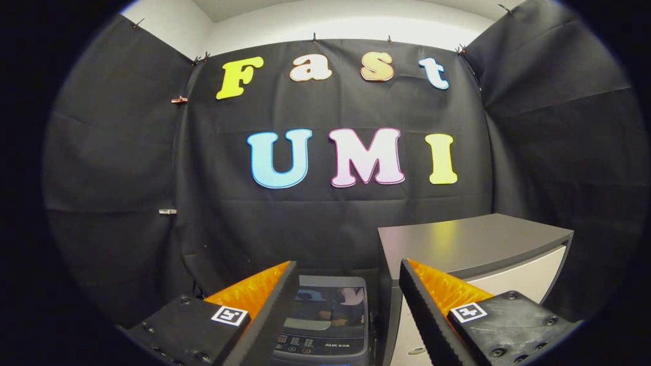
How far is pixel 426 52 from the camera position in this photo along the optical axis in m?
0.972

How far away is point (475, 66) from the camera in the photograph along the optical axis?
843 mm

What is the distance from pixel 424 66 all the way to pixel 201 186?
1486 mm

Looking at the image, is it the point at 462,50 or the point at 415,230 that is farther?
the point at 462,50

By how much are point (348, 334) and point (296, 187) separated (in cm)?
73.9

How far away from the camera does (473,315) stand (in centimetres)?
5.4

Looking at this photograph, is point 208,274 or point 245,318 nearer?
point 245,318

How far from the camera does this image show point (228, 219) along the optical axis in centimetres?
96.4

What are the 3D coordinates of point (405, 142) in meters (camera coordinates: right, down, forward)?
(0.388, -0.230, 0.964)

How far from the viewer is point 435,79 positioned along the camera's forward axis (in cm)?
95.4

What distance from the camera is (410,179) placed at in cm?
95.6

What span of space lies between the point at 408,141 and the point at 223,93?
1.071 metres

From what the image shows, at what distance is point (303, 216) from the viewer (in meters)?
0.958

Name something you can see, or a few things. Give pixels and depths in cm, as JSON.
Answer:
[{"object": "lid", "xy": [325, 306], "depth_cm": 47.6}, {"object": "washing machine", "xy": [321, 331], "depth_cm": 36.5}]

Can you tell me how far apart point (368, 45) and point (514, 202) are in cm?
130.2

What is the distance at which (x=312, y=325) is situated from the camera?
0.387 meters

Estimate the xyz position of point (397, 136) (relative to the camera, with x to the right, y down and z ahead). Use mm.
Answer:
(353, -262, 967)

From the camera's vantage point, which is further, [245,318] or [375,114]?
[375,114]
